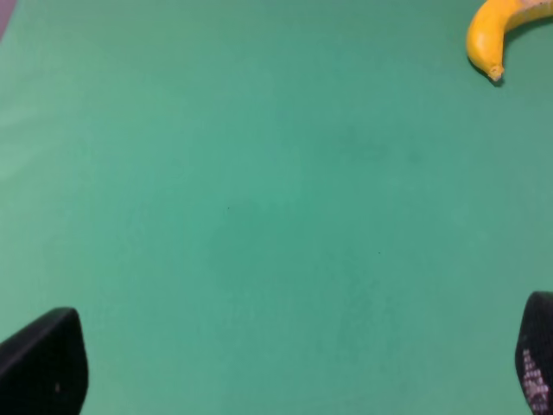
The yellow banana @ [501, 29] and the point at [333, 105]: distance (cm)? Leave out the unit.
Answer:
17.8
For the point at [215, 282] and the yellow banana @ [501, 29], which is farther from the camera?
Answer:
yellow banana @ [501, 29]
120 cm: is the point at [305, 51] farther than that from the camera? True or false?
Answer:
False
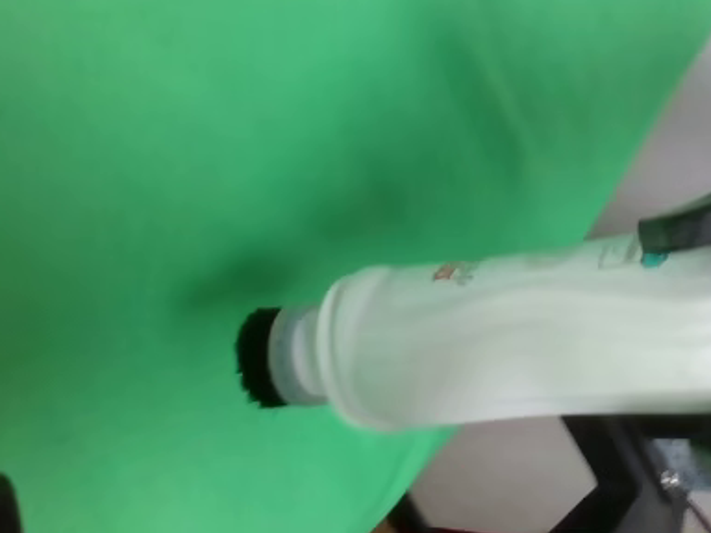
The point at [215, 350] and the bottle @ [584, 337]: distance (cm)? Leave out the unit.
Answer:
19.5
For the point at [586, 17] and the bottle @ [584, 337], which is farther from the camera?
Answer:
point at [586, 17]
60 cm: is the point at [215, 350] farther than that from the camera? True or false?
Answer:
False
